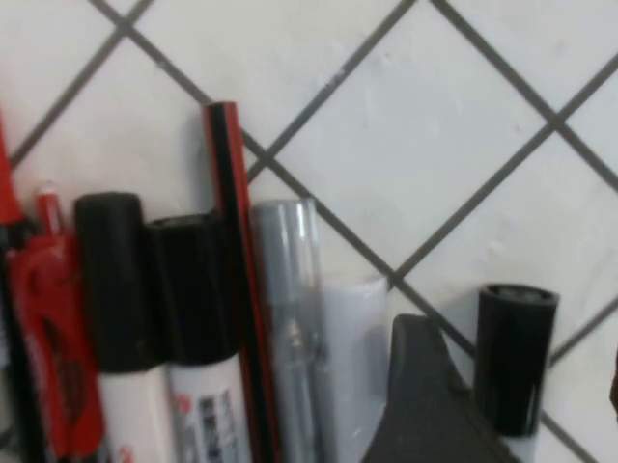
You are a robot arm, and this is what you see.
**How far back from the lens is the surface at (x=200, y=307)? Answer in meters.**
Somewhere near 0.121 meters.

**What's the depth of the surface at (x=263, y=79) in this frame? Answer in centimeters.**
I'd estimate 12.6 centimeters.

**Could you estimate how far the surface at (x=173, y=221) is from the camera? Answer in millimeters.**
121 millimeters.

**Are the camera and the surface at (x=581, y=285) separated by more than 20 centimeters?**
No.

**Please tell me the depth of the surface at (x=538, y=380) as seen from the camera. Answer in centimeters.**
Estimated at 12.1 centimeters.

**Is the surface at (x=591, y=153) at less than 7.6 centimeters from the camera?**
No.

